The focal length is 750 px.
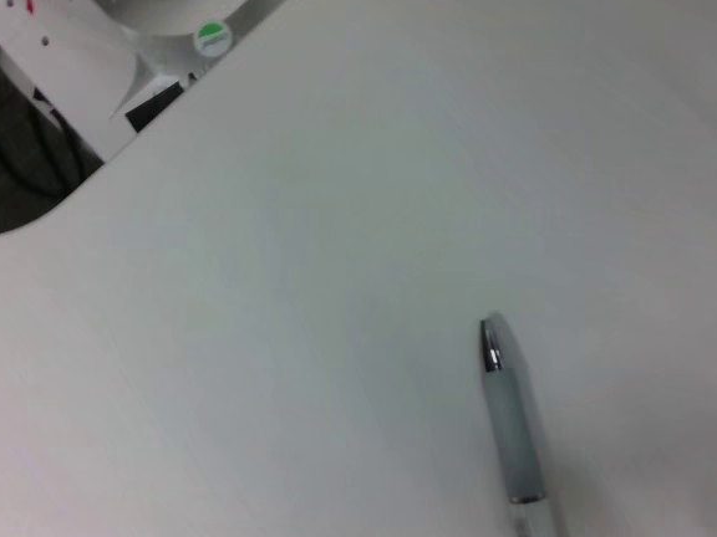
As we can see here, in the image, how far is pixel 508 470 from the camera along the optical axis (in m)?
0.227

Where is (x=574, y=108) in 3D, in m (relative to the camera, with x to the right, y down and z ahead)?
(0.070, -0.052, 0.245)

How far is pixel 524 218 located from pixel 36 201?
95.5 cm

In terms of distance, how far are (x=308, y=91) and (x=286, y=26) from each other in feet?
0.076

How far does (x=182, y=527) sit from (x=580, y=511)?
4.89 inches

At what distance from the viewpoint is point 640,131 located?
0.244 m

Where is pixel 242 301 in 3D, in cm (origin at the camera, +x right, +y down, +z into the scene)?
(-3.8, 1.1, 24.5)

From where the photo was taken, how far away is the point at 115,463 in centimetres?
24.3

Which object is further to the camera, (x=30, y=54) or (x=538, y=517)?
(x=30, y=54)

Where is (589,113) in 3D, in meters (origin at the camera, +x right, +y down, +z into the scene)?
(0.074, -0.050, 0.245)

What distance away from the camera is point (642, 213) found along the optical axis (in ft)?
0.792

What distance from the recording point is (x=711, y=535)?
22.8 centimetres

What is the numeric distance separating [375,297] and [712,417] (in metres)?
0.110

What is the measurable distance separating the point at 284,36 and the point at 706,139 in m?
0.140

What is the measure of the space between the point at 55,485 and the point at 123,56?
0.624 metres

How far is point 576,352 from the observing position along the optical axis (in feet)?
0.783

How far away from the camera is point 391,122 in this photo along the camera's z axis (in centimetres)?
24.8

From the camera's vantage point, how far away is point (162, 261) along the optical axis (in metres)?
0.248

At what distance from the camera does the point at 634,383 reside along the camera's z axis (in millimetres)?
237
